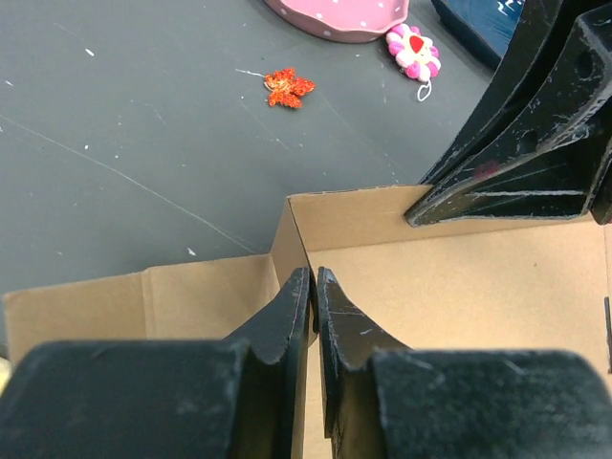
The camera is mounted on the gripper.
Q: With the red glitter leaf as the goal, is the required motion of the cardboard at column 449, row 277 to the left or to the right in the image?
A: left
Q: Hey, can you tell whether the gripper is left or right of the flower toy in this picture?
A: left
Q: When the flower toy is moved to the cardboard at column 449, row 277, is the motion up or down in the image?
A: down
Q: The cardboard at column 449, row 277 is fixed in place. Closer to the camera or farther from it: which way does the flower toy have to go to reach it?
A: closer
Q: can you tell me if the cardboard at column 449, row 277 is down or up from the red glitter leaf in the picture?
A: down
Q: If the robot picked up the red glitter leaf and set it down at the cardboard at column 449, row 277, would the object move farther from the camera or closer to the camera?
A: closer
